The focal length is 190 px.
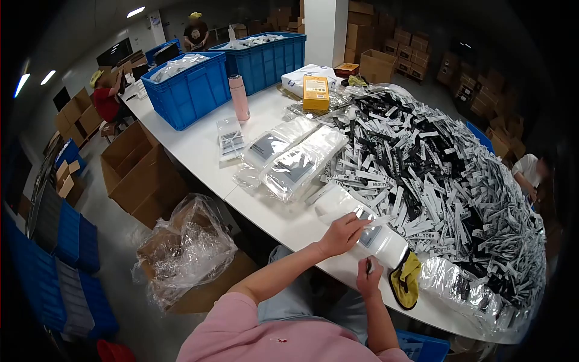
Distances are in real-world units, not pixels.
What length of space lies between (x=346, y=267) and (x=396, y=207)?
268mm

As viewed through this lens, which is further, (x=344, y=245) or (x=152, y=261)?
(x=152, y=261)

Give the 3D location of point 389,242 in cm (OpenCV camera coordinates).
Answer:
(30.5, 18.3, 46.2)

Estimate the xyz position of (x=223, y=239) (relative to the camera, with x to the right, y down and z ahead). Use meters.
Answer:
(-0.246, 0.233, 0.670)

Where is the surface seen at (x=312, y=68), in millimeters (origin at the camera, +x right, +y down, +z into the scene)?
(171, -742, 1056)

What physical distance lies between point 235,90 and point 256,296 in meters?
0.813

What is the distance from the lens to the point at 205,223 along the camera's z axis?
0.874m

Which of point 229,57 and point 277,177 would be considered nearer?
point 277,177

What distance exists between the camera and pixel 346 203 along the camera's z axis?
1.766 ft

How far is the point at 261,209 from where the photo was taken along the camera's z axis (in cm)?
58.3

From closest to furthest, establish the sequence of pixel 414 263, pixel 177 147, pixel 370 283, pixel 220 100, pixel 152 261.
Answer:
pixel 370 283
pixel 414 263
pixel 152 261
pixel 177 147
pixel 220 100

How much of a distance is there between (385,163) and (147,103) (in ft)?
6.170

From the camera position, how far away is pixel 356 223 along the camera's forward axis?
0.383 m

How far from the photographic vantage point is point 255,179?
63.5 centimetres

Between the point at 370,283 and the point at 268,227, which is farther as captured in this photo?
the point at 268,227

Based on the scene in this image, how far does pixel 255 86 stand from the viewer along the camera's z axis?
1032 mm

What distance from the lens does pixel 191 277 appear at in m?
0.560

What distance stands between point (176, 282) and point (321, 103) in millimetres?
998

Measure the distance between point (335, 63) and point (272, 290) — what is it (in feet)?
9.830

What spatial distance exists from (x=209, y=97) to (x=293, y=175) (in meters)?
0.720

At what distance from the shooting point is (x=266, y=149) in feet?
2.032

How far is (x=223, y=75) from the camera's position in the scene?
88.1 cm

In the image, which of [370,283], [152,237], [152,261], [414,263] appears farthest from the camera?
[152,237]
